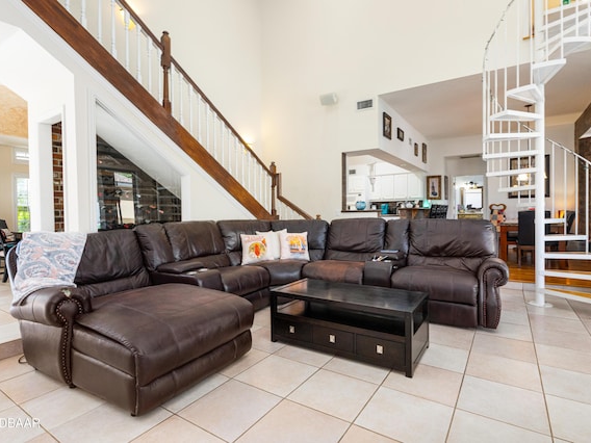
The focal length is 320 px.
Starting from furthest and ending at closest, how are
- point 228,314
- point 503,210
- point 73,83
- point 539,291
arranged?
point 503,210
point 539,291
point 73,83
point 228,314

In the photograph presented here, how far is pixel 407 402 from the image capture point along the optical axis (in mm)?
1792

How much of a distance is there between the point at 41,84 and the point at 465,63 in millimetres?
5523

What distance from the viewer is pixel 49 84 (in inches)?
123

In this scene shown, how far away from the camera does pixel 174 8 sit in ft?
17.5

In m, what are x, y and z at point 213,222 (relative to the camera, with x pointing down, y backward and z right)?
(0.01, -4.14, -1.06)

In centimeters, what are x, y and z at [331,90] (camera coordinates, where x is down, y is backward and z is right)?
(-254, -625, 70)

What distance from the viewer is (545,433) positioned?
1.55 meters

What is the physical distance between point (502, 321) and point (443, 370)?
1.37 m

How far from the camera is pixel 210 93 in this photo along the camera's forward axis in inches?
238

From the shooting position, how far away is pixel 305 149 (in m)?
6.63

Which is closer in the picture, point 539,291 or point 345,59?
point 539,291

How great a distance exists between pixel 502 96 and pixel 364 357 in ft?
18.8

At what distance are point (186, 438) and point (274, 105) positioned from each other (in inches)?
259

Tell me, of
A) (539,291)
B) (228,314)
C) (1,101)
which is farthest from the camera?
(1,101)

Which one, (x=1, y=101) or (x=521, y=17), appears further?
(x=1, y=101)

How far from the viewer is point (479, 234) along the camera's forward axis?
11.3 ft

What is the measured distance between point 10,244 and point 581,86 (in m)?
9.18

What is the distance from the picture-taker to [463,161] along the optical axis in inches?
369

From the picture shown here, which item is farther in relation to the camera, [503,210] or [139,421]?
[503,210]

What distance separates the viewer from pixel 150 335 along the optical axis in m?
1.64

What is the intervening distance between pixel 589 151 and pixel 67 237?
9.15 meters

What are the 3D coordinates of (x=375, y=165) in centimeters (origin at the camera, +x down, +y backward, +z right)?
(-172, -992, 245)
